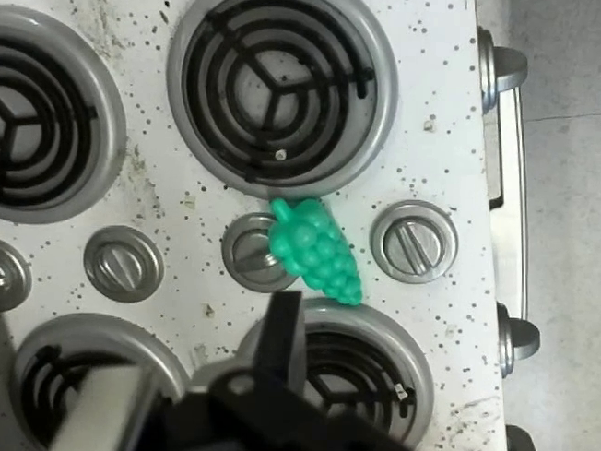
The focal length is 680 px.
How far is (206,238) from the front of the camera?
1.459 feet

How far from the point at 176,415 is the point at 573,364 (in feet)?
3.59

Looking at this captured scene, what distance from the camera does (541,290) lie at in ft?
3.44

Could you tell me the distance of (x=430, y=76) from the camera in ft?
1.26

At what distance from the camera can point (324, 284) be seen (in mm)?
414

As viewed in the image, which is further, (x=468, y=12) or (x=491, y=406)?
(x=491, y=406)

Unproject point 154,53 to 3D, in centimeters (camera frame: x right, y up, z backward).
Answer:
(-8.5, 10.2, -41.1)

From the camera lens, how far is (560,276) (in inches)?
40.66

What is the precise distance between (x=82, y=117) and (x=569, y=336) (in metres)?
0.89

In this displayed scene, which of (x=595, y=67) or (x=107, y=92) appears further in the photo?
(x=595, y=67)

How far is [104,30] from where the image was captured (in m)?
0.41

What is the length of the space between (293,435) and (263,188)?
1.066 feet

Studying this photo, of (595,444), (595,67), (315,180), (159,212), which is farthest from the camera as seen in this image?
(595,444)

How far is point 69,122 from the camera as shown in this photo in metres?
0.42

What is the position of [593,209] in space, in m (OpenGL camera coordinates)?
(0.445, 0.024, -0.988)

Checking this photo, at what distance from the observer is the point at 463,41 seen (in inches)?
14.71

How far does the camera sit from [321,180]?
1.334 ft

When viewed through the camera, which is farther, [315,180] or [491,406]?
[491,406]

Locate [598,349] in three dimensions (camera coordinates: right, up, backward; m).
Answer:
(0.486, -0.202, -1.060)

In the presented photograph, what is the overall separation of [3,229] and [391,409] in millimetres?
285

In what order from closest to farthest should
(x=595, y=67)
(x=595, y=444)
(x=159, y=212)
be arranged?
(x=159, y=212) → (x=595, y=67) → (x=595, y=444)

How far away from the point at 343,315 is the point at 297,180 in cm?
9.4

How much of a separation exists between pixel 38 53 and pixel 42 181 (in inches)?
3.00
